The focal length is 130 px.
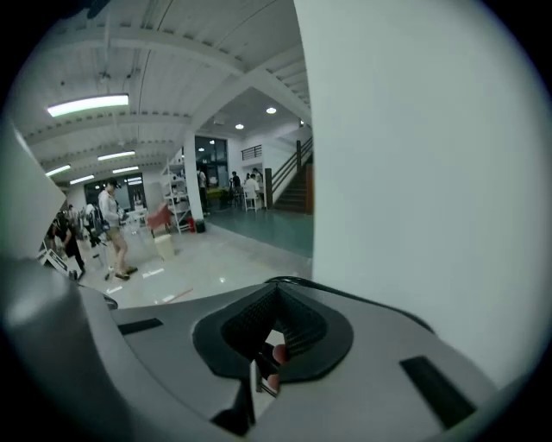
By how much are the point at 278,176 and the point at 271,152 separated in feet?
2.74

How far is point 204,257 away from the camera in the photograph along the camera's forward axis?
2.01m

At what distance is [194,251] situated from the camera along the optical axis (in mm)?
2197

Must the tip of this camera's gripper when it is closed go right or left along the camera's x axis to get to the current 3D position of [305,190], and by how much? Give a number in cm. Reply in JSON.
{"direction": "right", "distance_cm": 88.6}

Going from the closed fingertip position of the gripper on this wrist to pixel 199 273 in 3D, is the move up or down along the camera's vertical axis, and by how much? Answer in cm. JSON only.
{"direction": "down", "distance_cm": 70.0}

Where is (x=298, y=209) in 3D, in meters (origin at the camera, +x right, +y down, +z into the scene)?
(0.571, -0.315, 3.668)

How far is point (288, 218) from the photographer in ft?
10.00

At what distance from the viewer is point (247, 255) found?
2.07m

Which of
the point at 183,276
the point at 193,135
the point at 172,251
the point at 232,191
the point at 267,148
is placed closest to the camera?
the point at 183,276

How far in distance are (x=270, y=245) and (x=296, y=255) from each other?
42.3 centimetres

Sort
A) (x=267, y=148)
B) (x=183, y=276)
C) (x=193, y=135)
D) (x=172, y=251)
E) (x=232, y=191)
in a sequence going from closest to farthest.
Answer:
1. (x=183, y=276)
2. (x=172, y=251)
3. (x=193, y=135)
4. (x=267, y=148)
5. (x=232, y=191)

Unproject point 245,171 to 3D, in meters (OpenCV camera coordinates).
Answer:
(-1.827, -2.685, 6.765)

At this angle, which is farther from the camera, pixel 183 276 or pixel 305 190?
pixel 305 190

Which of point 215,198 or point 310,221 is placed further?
point 215,198

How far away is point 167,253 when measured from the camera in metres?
1.90

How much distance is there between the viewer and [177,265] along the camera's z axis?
1.75 metres

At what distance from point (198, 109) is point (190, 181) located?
1777 mm

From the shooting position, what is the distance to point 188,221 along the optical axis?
10.336 feet

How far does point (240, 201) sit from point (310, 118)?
3.90 metres

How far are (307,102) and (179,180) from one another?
3.66 meters

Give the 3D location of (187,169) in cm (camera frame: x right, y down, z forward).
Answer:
(-238.5, -132.9, 287.9)

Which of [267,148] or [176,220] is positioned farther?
[267,148]

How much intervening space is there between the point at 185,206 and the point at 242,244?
90.73 inches

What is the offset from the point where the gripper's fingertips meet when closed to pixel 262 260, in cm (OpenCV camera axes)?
(-24.0, 55.6, 182.8)

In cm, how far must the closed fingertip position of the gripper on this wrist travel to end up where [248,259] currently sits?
201.3

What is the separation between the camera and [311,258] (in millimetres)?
1463

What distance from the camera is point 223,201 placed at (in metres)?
5.26
